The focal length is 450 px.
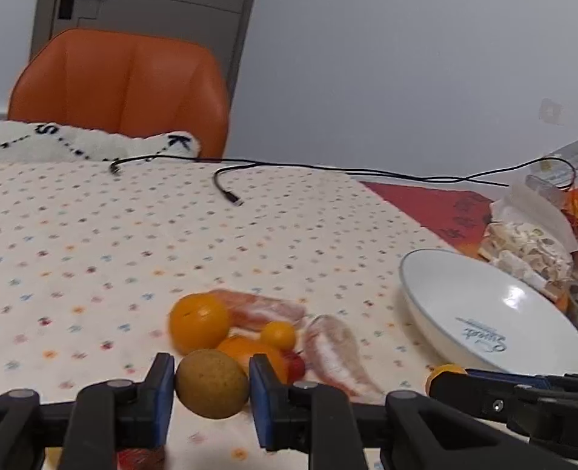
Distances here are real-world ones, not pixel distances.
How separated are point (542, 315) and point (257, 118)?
1527 mm

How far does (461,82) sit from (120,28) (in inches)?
48.19

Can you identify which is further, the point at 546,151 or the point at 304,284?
the point at 546,151

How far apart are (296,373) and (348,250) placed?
9.44 inches

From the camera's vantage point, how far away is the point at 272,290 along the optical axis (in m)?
0.366

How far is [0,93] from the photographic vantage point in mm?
1346

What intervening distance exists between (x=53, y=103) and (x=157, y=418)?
923 mm

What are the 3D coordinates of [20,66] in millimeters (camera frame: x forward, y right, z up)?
(1348, -949, 636)

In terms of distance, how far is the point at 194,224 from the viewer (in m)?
0.440

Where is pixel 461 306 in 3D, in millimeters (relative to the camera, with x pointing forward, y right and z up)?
(420, 173, -68)

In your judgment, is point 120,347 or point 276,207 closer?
point 120,347

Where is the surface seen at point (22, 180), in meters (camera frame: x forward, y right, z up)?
(0.428, -0.287, 0.063)

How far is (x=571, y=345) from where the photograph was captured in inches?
14.19

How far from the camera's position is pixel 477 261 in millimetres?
455

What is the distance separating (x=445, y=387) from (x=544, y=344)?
0.865 ft

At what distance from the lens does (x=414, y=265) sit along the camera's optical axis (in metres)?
0.409

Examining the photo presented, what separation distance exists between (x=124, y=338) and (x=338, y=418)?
211 millimetres

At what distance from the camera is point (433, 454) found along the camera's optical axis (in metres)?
0.070

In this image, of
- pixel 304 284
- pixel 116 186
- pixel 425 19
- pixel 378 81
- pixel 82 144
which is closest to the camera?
pixel 304 284

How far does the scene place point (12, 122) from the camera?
75.6 centimetres

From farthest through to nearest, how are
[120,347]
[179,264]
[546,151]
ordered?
[546,151], [179,264], [120,347]

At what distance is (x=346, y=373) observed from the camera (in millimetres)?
267
